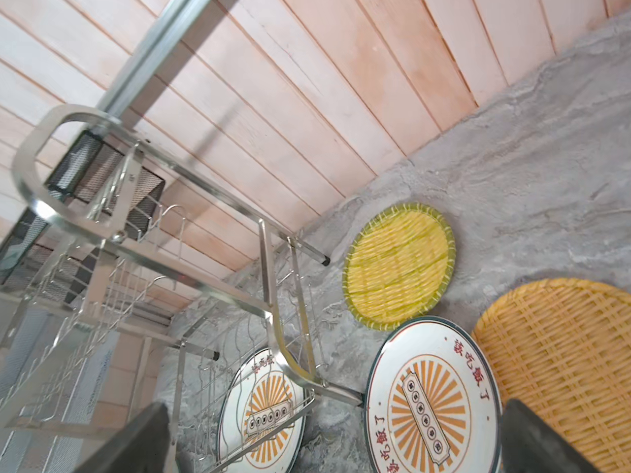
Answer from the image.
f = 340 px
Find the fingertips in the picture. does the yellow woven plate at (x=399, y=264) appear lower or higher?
Higher
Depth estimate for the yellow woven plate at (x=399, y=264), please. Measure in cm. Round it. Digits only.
50
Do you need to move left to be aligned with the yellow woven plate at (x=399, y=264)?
No
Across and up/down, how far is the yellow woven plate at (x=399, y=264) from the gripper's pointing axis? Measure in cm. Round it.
right by 9 / down by 18
